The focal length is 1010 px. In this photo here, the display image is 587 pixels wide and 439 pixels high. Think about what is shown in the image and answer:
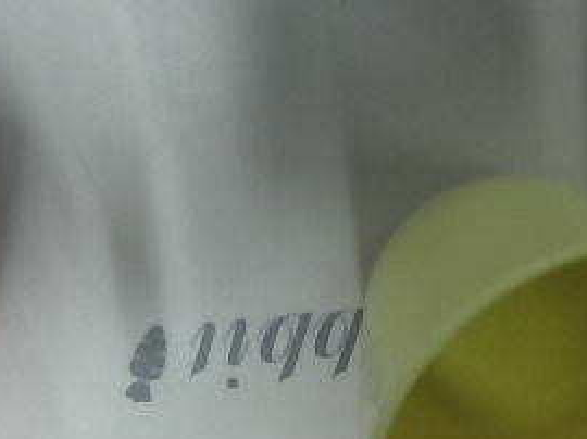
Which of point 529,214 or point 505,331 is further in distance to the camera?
point 505,331

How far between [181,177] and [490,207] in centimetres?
6.3

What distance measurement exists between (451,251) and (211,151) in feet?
0.202

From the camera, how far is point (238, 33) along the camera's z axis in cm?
19.6

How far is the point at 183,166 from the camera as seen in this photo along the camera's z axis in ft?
0.664

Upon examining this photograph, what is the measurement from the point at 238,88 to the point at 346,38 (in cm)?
2.4

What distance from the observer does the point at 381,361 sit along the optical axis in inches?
6.08

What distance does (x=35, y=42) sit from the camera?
0.637 ft

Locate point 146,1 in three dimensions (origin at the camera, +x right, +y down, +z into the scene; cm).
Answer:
(-2.8, -4.2, 19.3)

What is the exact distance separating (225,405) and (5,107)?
7.6cm

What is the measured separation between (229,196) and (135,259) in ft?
0.076

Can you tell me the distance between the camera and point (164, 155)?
201 millimetres

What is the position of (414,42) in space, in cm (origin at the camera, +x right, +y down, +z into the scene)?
(2.4, -3.5, 19.8)

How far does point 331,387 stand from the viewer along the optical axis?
21.5 centimetres

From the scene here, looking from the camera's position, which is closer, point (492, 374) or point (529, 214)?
point (529, 214)

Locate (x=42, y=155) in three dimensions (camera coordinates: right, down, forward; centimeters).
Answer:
(-5.0, -1.3, 20.0)

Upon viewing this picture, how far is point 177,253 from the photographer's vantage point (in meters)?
0.207

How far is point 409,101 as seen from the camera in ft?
0.660

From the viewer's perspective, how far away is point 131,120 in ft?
0.654

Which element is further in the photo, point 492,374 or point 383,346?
point 492,374

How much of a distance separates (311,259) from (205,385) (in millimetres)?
35
